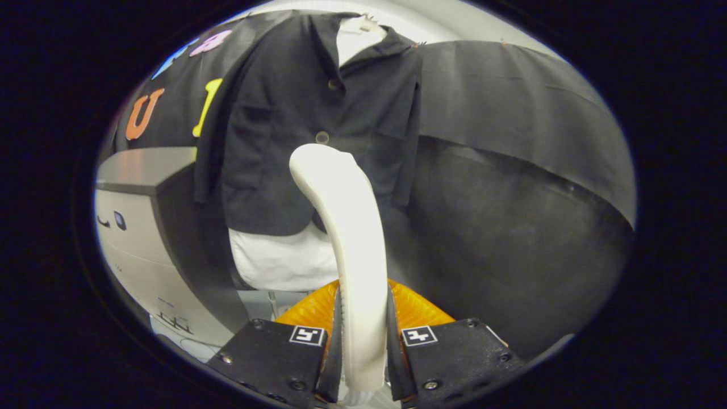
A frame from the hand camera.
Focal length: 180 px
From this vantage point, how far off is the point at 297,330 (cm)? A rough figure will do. 6
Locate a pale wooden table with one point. No pale wooden table in view.
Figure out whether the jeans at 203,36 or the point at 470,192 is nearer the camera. Not in this picture.
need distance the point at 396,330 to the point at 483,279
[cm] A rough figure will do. 43
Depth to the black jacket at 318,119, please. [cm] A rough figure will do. 20
